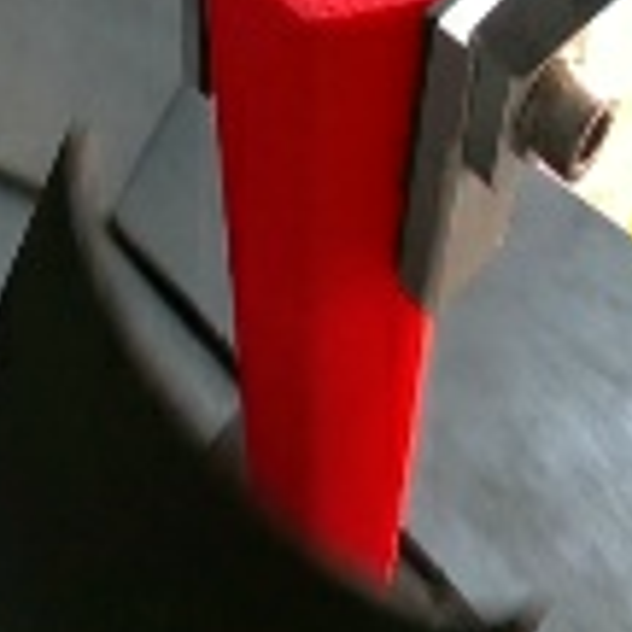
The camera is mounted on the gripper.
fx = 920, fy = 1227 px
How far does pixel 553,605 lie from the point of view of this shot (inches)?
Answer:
It's roughly 14.4 in from the lens.
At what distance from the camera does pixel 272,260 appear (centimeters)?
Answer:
13.9 cm.
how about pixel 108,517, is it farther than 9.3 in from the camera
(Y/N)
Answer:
N
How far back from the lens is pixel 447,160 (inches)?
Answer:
Approximately 4.6 in.
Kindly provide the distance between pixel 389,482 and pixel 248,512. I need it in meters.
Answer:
I'd say 0.033 m.
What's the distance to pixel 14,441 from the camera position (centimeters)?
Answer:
Pixel 14,441 sits about 18.6 cm away.
